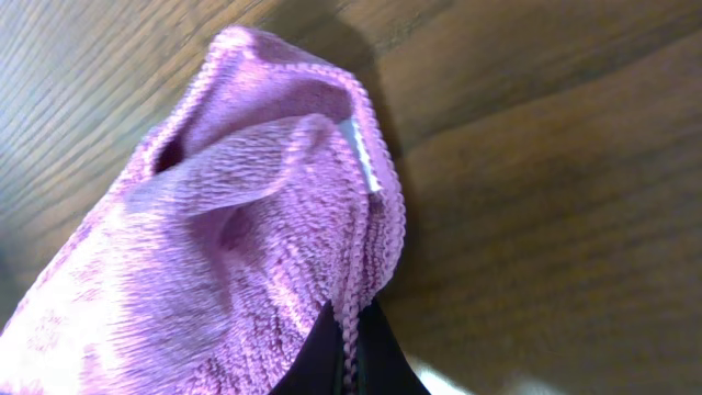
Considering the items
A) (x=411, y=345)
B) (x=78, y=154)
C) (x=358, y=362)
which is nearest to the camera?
(x=358, y=362)

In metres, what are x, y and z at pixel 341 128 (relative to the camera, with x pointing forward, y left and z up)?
(0.087, 0.001, 0.016)

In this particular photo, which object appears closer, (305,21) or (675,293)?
(675,293)

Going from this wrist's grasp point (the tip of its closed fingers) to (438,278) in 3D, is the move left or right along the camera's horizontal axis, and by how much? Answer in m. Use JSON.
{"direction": "right", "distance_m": 0.023}

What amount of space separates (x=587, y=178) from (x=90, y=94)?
0.190 metres

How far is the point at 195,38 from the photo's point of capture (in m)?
0.123

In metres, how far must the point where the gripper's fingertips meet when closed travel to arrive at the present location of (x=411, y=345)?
0.018

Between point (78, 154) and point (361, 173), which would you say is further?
point (78, 154)

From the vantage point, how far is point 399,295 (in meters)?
0.096

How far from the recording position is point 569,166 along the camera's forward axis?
7.4cm

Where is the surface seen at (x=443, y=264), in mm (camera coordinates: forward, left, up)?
(89, -24, -17)

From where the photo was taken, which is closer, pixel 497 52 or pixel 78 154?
pixel 497 52

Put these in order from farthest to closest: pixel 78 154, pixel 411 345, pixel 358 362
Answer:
pixel 78 154 > pixel 411 345 > pixel 358 362

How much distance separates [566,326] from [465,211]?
0.033 meters

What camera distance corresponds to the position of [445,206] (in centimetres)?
8.8

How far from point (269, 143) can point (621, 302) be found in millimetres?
84

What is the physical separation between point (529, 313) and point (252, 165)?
0.240 feet

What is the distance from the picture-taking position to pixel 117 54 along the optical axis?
145 mm

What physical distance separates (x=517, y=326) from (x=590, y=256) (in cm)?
2.3

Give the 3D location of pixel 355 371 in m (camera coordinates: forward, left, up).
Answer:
(0.067, -0.002, -0.033)

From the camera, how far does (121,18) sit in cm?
14.2

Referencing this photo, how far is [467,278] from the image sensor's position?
87mm

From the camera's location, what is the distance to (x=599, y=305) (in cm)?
7.4

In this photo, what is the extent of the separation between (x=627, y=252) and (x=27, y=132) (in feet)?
0.858

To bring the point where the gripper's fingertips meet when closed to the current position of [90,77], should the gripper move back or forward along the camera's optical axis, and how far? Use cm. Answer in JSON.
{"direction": "forward", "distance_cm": 6.2}

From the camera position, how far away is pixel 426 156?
89 mm

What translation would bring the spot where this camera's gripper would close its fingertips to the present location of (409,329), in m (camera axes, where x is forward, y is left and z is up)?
(0.000, -0.017, -0.001)
